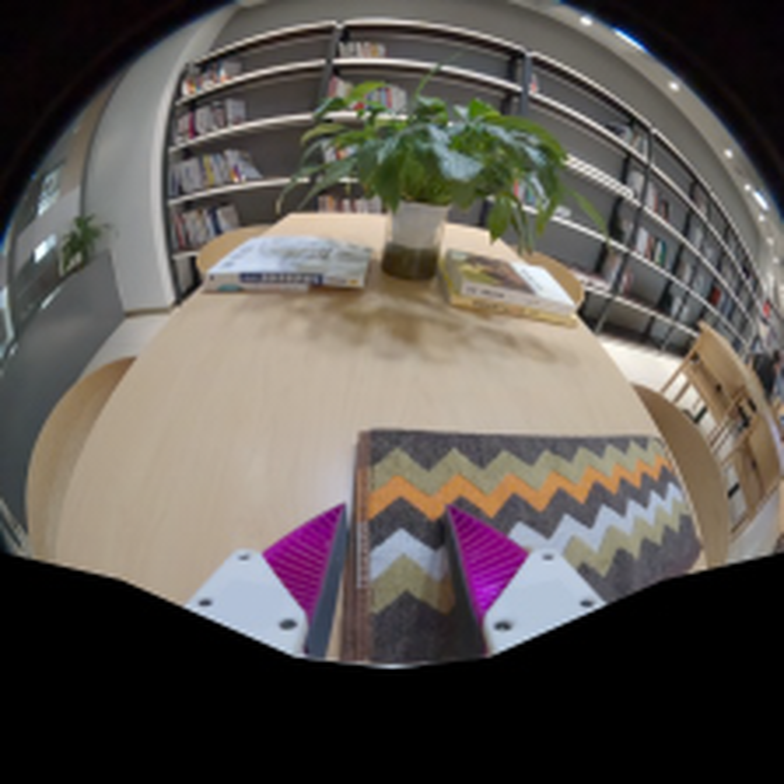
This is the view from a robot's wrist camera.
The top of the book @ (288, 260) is 0.036 meters above the tabletop.
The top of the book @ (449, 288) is 0.018 meters above the tabletop.
